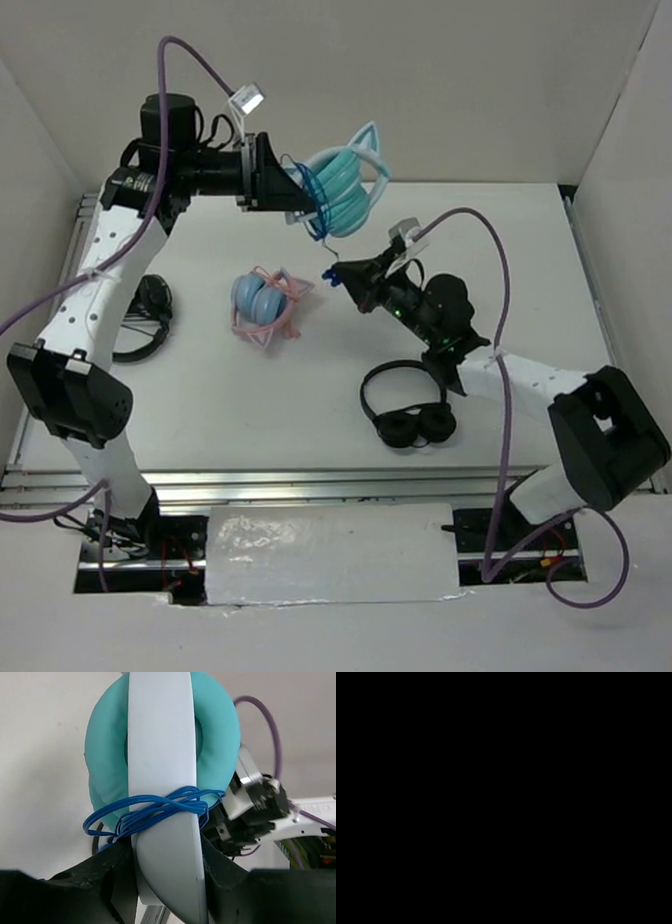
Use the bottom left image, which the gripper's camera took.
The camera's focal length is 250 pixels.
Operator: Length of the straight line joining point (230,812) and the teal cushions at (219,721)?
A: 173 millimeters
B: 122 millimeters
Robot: A
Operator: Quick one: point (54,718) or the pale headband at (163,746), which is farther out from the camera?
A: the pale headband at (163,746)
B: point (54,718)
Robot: B
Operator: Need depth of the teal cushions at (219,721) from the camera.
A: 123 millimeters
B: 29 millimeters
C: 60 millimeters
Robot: A
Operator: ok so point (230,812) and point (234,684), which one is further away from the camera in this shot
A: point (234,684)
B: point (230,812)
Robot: A
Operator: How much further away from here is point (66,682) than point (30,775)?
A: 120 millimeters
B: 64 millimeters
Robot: A
